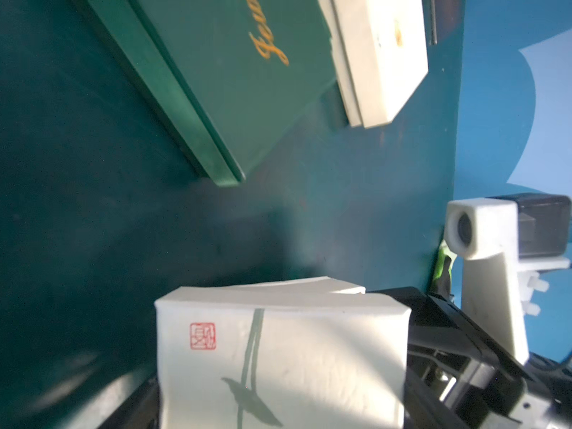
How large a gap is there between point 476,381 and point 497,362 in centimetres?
1.7

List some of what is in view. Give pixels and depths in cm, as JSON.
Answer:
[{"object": "dark green box", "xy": [236, 82], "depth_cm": 8.4}, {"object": "green leaf drawing", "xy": [252, 402], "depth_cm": 7.2}]

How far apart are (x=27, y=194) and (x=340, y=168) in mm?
178

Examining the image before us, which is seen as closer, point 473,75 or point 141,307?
point 141,307

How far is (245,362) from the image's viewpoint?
0.072 metres

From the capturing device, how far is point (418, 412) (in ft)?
0.222

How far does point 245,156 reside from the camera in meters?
0.089

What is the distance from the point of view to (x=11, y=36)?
7.0 centimetres

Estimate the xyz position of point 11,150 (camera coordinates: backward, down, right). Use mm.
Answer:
(-70, -18, -82)

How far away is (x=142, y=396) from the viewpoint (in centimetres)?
7.1

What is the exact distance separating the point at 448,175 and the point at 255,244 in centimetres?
43.8

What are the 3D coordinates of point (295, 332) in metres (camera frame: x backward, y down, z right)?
(-0.073, 0.034, 0.003)

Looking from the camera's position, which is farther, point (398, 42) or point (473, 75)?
point (473, 75)

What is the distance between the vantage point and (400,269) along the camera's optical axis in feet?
1.021

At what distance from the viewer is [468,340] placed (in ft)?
0.484

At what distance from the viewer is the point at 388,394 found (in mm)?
75

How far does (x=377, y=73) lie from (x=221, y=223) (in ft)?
0.437

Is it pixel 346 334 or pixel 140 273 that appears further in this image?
pixel 140 273
